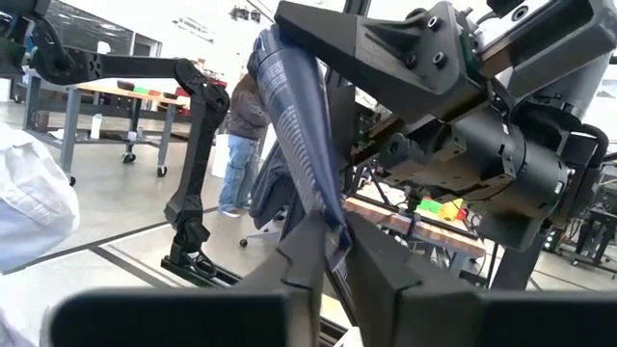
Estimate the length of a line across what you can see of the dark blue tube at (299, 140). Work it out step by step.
Real span ~ 2.1 cm
Edges: (281, 147), (329, 130)
Apparent span = sqrt((329 - 281)**2 + (147 - 130)**2) = 51 px
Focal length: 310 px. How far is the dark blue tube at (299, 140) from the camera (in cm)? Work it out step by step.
Distance = focal length * real span / apparent span = 310 * 2.1 / 51 = 12.8 cm
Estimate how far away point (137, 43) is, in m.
4.581
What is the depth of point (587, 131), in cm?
21.6
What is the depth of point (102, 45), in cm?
431.1
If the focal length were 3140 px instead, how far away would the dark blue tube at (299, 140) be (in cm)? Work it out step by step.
Distance = focal length * real span / apparent span = 3140 * 2.1 / 51 = 129.3 cm
